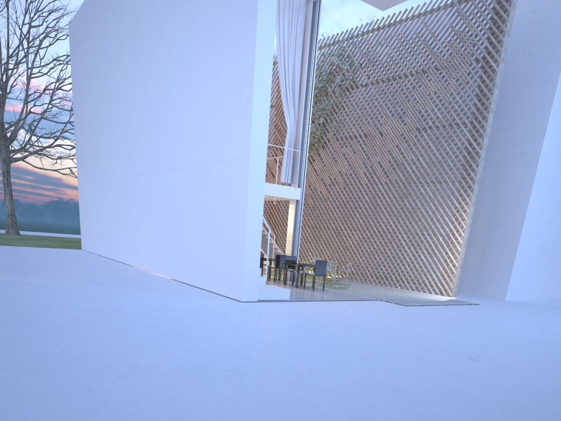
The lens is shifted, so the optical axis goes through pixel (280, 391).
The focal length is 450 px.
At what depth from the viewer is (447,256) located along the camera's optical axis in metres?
7.12

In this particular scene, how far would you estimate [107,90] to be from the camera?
760 cm

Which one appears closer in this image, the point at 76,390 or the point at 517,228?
the point at 76,390

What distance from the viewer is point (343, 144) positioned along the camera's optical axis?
8.22 metres

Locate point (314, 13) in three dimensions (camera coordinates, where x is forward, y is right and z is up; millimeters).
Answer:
(6176, 462, 5174)

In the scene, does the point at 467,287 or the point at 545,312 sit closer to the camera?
the point at 545,312

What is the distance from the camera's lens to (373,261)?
322 inches

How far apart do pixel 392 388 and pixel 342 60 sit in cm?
814

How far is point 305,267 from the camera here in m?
9.50

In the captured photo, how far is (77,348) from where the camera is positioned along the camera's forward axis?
2572 mm

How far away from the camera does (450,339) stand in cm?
375

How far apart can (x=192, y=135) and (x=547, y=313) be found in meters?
5.10

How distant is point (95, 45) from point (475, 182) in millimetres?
6898

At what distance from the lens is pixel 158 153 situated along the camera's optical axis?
20.1 feet

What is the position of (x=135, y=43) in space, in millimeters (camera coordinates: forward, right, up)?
(6328, -2034, 4887)

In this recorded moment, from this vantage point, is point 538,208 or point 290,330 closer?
point 290,330

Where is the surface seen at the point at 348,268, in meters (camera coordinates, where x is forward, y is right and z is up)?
(8.57, 1.30, 2.35)

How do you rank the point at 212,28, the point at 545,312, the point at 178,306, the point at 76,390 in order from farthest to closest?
the point at 545,312 → the point at 212,28 → the point at 178,306 → the point at 76,390

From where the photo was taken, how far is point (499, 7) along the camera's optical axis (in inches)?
237

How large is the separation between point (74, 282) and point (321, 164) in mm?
5650

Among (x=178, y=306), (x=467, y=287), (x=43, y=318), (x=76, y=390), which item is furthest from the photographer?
(x=467, y=287)

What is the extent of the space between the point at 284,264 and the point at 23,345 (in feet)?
16.5

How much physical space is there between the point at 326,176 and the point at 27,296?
6.44 meters
